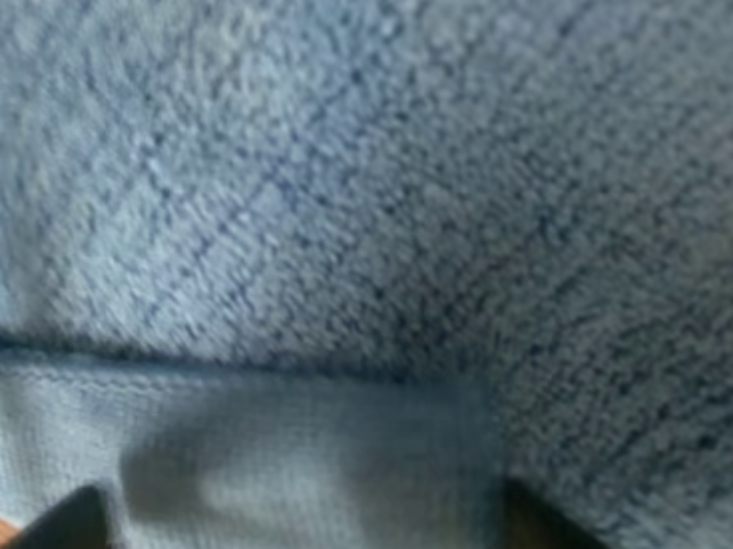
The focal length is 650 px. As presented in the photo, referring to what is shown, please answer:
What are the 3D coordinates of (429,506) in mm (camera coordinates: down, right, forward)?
(38, 10, 108)

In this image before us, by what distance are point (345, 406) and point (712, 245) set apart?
0.058 meters

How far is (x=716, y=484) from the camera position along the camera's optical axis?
0.345ft

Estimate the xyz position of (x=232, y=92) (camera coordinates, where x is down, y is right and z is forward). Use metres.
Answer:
(-0.027, -0.020, 0.095)

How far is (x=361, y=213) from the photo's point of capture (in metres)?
0.098

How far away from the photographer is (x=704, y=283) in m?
0.098

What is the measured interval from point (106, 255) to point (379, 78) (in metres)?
0.052

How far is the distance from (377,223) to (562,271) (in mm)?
28

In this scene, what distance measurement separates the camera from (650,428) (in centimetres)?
10.4

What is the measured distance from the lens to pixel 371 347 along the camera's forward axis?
104 mm

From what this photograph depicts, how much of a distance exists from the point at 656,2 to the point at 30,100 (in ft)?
0.298

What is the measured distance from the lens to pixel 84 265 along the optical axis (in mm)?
105

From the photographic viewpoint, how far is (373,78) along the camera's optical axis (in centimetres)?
9.3

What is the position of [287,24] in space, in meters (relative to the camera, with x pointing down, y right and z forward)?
(-0.035, -0.011, 0.092)

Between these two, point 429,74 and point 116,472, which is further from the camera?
point 116,472

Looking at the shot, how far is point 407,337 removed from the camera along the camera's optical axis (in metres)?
0.103

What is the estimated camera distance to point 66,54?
95mm

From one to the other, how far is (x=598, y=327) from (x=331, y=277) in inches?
1.60
